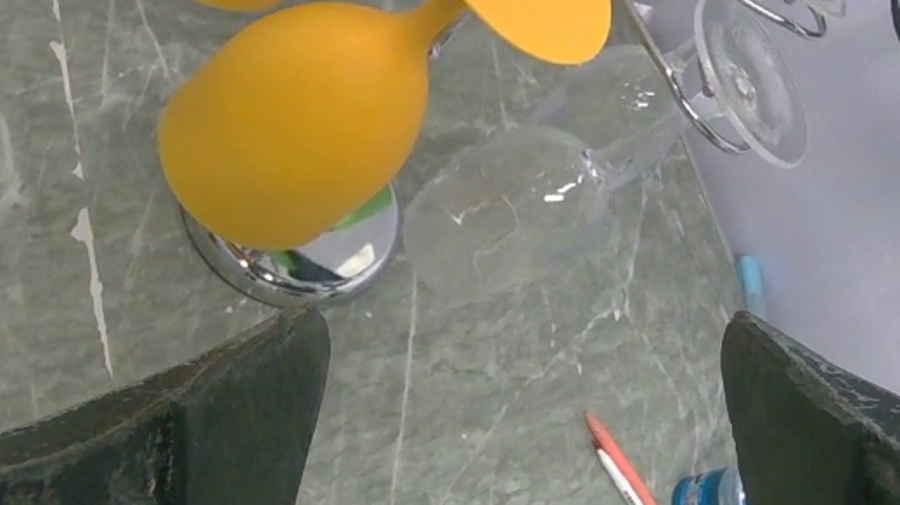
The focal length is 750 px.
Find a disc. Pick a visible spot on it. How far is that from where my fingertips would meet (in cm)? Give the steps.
Where the fingertips would meet: pixel (522, 324), depth ≈ 14.9 cm
Disc: pixel (741, 66), depth ≈ 27.1 cm
Ahead = object depth − fingertip depth = 27.1 − 14.9 = 12.2 cm
Right of the fingertips ≈ 7.4 cm
Down from the fingertips ≈ -7.9 cm
Straight-line distance = √(ahead² + right² + down²) = √(12.2² + 7.4² + (-7.9)²) = 16.3 cm
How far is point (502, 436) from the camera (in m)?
0.542
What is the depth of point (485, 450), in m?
0.530
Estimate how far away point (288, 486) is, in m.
0.128
